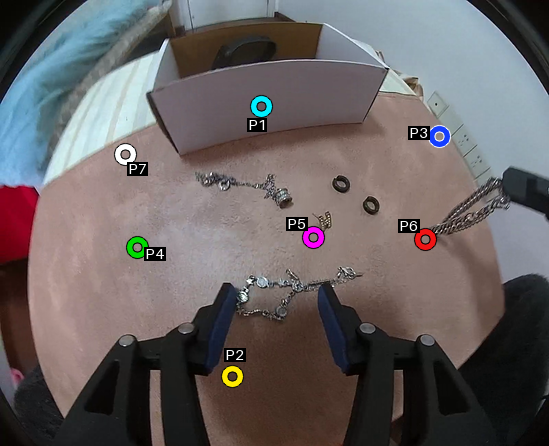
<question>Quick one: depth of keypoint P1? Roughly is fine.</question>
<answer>Maybe 14cm.</answer>
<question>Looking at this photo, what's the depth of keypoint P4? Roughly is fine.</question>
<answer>Depth: 13cm.</answer>
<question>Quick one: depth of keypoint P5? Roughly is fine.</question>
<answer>14cm.</answer>
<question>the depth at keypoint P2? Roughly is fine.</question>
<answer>Around 11cm.</answer>
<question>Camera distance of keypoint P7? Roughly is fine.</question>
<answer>16cm or so.</answer>
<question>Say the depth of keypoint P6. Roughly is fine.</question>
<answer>About 15cm.</answer>
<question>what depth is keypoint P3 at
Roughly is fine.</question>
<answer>19cm, roughly.</answer>
